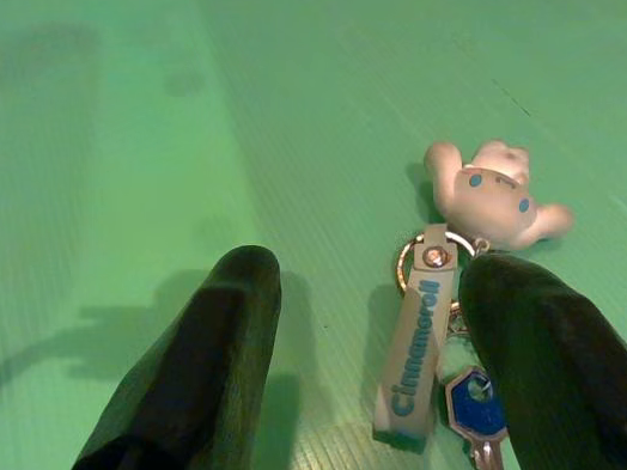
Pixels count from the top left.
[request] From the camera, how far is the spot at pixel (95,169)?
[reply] Roughly 19.3 cm.
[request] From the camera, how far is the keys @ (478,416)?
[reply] Roughly 12.8 cm.
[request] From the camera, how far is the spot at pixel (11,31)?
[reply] Roughly 24.5 cm.
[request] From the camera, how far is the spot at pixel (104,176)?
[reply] Roughly 19.1 cm.
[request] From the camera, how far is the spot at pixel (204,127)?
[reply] Roughly 20.4 cm.
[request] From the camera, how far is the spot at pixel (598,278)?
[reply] Roughly 15.9 cm.
